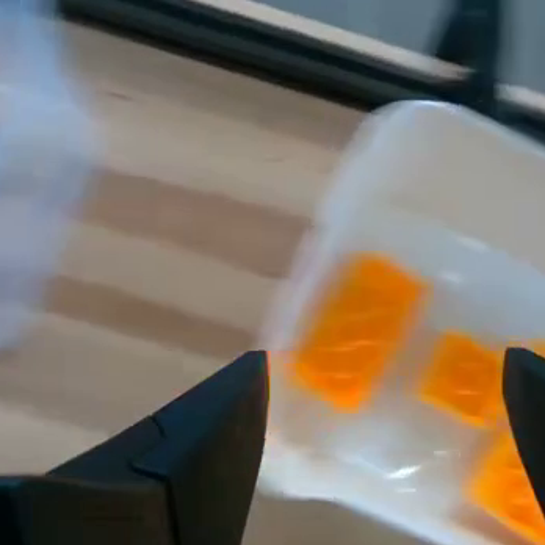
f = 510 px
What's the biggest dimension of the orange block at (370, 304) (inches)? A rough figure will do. 3 inches.
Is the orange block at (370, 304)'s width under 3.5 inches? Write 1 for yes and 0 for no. 1
